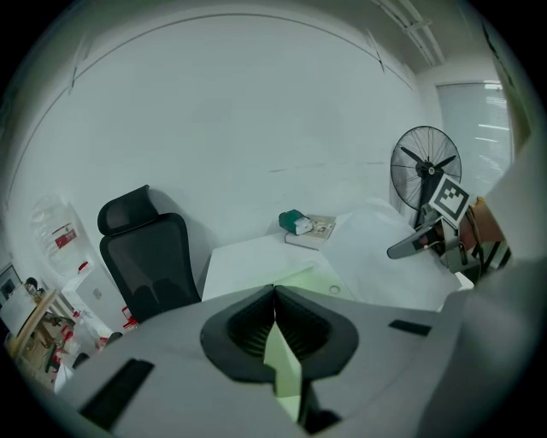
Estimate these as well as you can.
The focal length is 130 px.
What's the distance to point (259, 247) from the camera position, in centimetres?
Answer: 59.2 centimetres
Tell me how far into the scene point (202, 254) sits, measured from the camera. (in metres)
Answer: 0.661 metres
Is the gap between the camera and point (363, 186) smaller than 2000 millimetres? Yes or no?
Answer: yes
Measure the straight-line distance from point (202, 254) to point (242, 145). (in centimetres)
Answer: 60.7 centimetres
